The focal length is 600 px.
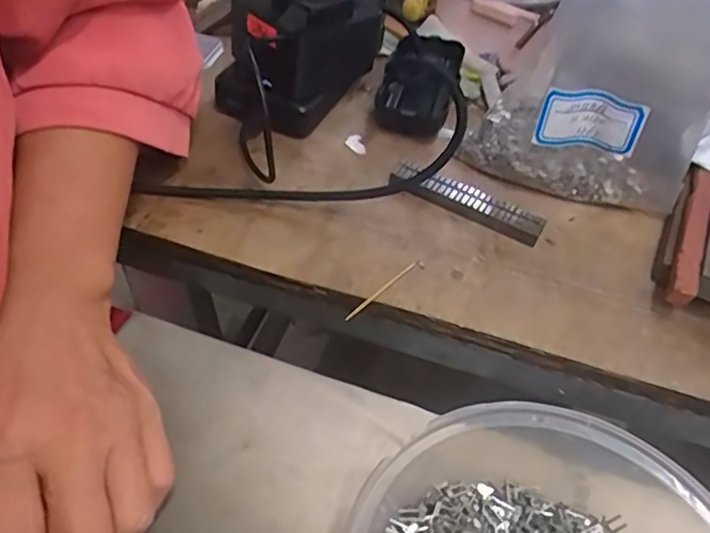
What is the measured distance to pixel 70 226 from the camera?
0.27 metres

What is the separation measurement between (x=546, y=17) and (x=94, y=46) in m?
0.30

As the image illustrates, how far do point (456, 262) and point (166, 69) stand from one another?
188 mm

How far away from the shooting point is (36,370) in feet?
0.72

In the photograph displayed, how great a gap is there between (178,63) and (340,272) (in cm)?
14.1

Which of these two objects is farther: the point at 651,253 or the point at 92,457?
the point at 651,253

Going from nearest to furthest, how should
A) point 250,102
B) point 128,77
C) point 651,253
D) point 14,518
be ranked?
1. point 14,518
2. point 128,77
3. point 651,253
4. point 250,102

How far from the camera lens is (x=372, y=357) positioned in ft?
1.26

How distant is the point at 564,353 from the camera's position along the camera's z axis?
30.7 centimetres

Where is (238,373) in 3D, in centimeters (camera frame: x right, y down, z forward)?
(-6.2, 5.6, 31.7)

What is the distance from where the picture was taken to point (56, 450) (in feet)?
0.67

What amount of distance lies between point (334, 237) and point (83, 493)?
7.43 inches

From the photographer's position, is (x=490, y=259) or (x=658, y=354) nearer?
(x=658, y=354)

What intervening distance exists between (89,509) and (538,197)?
30.8 centimetres

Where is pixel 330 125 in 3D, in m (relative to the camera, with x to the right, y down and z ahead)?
(-0.017, -0.099, 0.421)

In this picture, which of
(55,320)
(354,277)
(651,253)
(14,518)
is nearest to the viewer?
(14,518)

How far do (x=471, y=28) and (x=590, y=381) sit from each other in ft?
0.96

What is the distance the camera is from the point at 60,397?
217mm

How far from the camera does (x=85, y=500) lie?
0.680 feet

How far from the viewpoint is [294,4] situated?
0.36m

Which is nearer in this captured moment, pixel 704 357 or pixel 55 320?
pixel 55 320

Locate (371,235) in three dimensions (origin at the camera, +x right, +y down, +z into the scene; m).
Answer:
(0.009, -0.018, 0.350)

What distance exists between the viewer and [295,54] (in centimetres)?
37.2
